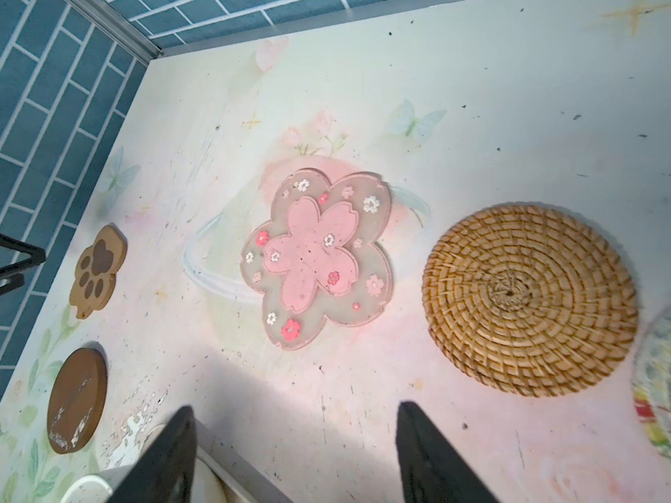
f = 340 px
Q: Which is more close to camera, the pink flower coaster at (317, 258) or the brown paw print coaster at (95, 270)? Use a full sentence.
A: Between the brown paw print coaster at (95, 270) and the pink flower coaster at (317, 258), the nearer to the camera turns out to be the pink flower coaster.
